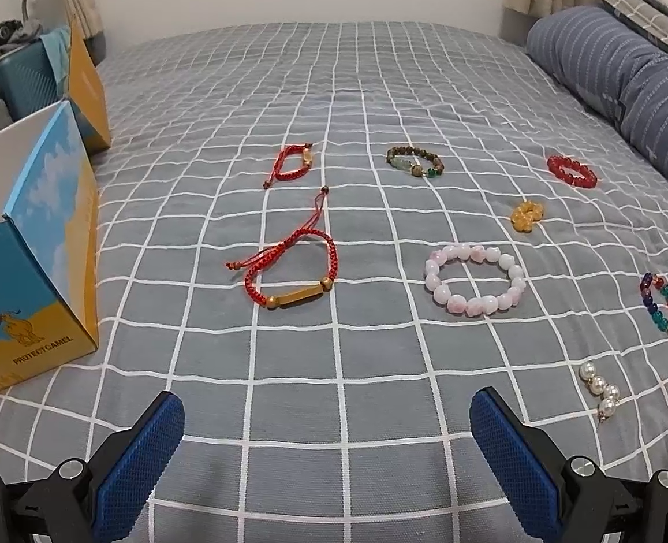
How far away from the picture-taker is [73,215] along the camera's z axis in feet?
0.74

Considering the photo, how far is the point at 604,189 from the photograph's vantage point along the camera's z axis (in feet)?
1.16

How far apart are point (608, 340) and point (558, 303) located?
5.0 centimetres

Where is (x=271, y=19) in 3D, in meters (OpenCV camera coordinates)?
(-0.204, -0.865, 0.975)

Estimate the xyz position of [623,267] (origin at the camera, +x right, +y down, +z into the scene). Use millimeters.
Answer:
(273, -11, 252)

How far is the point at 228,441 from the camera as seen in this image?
0.16 m

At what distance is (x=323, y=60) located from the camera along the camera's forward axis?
29.73 inches

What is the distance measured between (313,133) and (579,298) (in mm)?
346

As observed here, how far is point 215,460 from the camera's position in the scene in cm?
15.1

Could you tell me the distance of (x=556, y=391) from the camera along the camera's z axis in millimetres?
173

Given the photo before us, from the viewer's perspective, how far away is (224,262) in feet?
0.82

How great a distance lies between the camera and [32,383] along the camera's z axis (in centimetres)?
17.1

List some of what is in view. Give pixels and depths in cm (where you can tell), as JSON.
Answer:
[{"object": "small red cord bracelet", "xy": [291, 165]}, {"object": "pink bead bracelet", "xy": [474, 279]}, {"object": "gold tube", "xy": [299, 296], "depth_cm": 22.3}]

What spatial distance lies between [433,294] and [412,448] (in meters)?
0.10

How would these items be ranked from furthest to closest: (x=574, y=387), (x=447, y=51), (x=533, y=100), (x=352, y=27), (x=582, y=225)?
1. (x=352, y=27)
2. (x=447, y=51)
3. (x=533, y=100)
4. (x=582, y=225)
5. (x=574, y=387)

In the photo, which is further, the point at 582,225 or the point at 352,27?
the point at 352,27

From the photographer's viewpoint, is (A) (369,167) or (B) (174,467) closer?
(B) (174,467)

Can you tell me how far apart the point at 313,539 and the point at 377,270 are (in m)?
0.17
